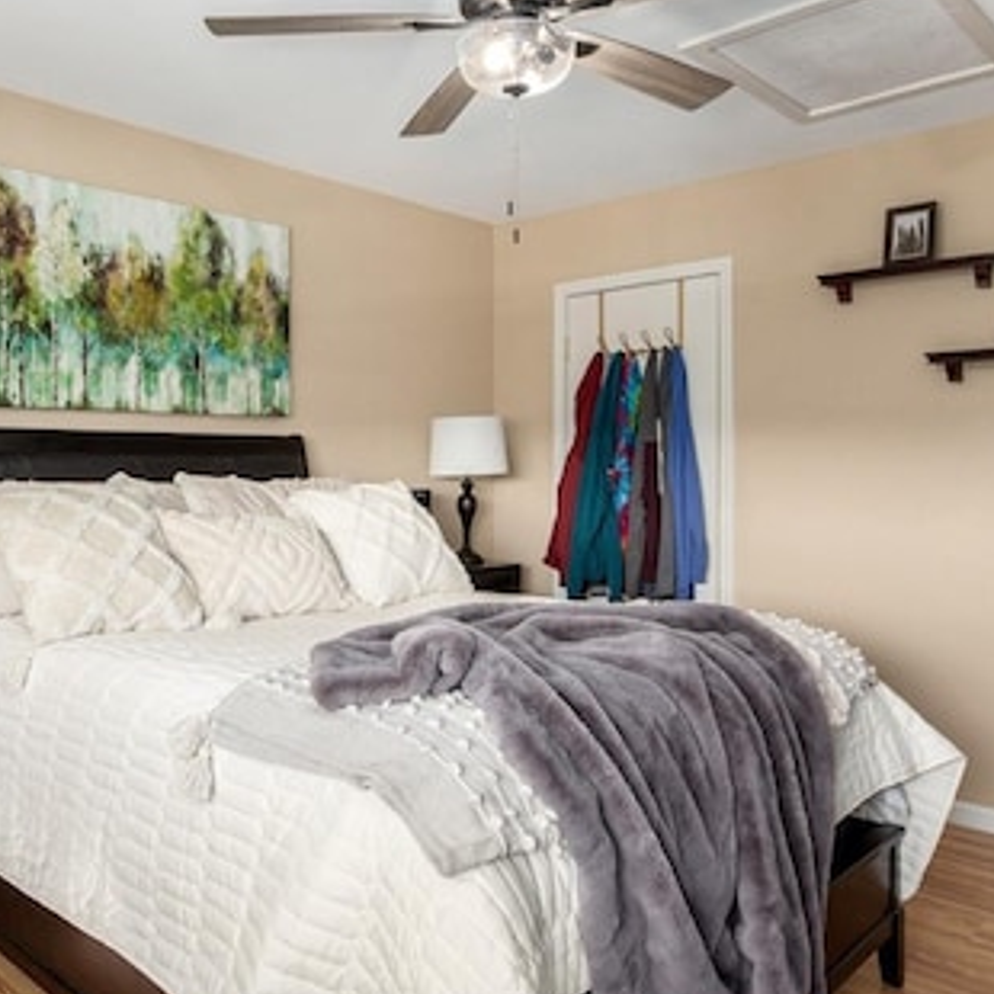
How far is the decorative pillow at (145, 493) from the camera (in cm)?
304.9
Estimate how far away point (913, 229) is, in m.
3.61
